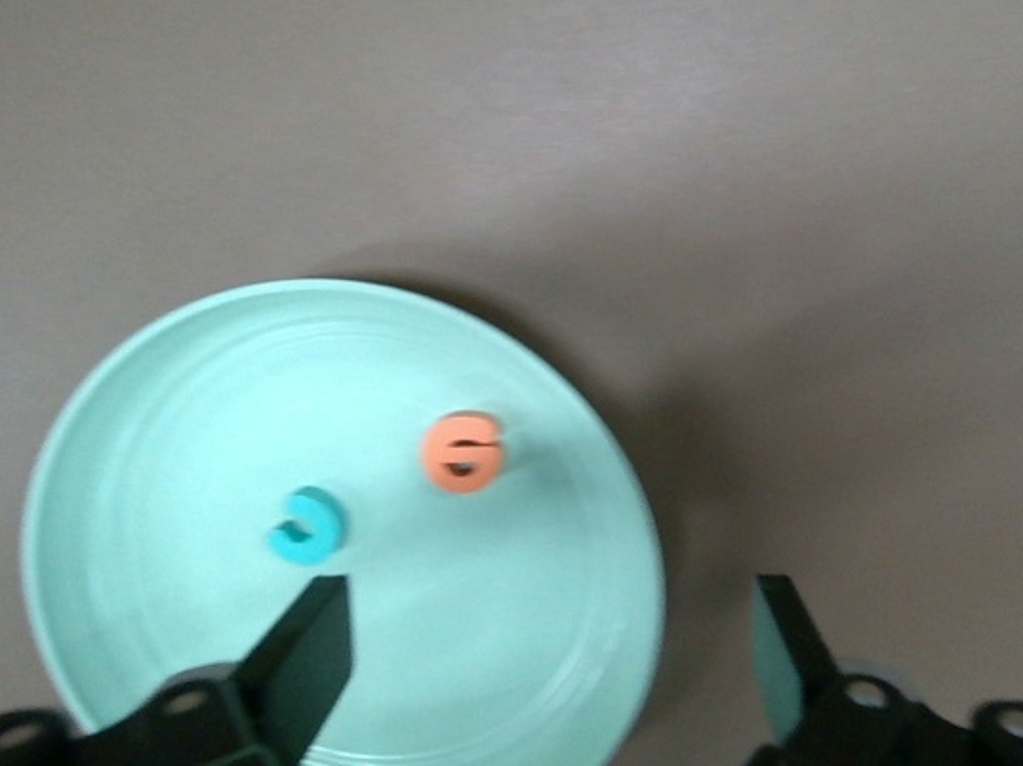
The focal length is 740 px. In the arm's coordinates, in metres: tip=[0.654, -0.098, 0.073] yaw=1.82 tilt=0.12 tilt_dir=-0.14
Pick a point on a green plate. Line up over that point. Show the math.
Green plate: pixel (507, 599)
Where the gripper would land: (577, 474)
Gap right in the image ≈ -0.024 m
Gap up in the image ≈ -0.046 m
Image right, in the arm's axes = (cos(yaw), sin(yaw)) = (cos(1.82), sin(1.82)) = (-0.247, 0.969)
Image up, in the arm's axes = (-sin(yaw), cos(yaw)) = (-0.969, -0.247)
Move = gap right · image right + gap up · image up = -0.024 · (-0.247, 0.969) + (-0.046) · (-0.969, -0.247) = (0.051, -0.012) m
Goal = tip + move = (0.654, -0.098) + (0.051, -0.012) = (0.705, -0.110) m
Length of the move = √(0.051² + (-0.012)²) = 0.052 m
Lined up before the move (within 0.02 m)? 0.052 ≥ 0.02, so no
